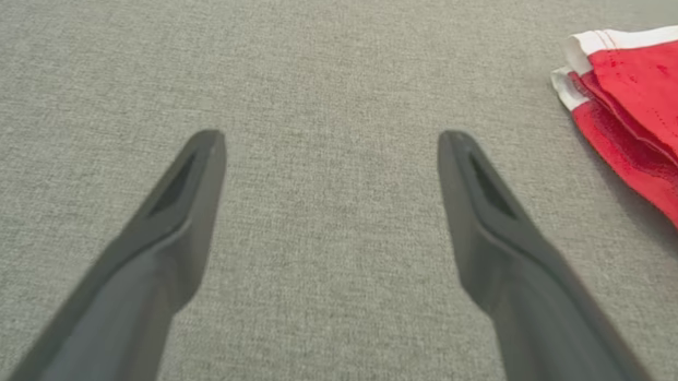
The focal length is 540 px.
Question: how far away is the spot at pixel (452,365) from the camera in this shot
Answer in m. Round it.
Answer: 0.19m

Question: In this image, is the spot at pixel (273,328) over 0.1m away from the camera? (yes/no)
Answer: yes

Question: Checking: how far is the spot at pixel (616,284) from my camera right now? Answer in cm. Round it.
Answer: 21cm

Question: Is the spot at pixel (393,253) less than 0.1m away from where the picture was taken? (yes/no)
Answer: no

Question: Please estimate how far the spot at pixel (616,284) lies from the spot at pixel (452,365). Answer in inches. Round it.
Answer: 3in

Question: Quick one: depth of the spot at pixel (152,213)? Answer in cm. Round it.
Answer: 8cm

